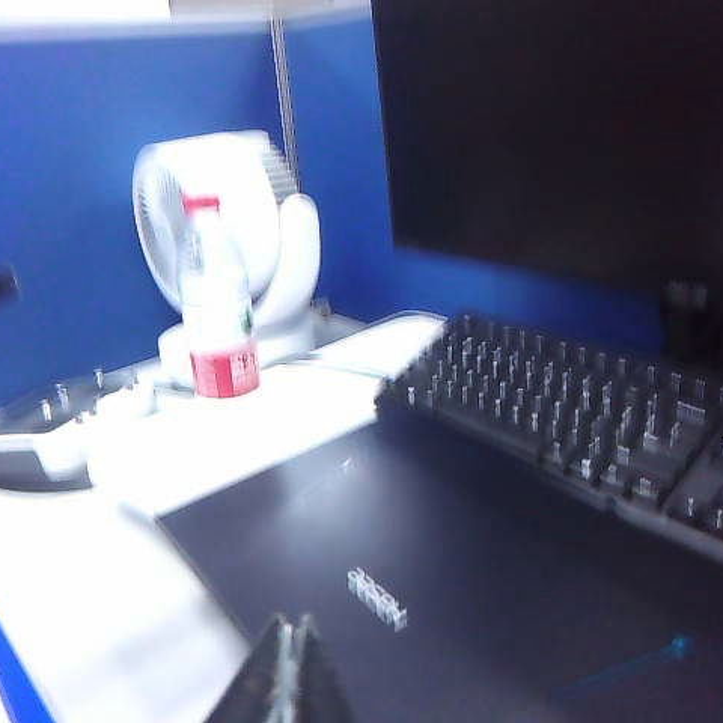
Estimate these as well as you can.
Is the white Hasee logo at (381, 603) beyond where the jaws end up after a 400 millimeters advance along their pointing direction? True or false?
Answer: False
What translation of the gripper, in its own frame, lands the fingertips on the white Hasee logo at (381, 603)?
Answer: 20 millimeters to the right, 241 millimeters down, 199 millimeters forward
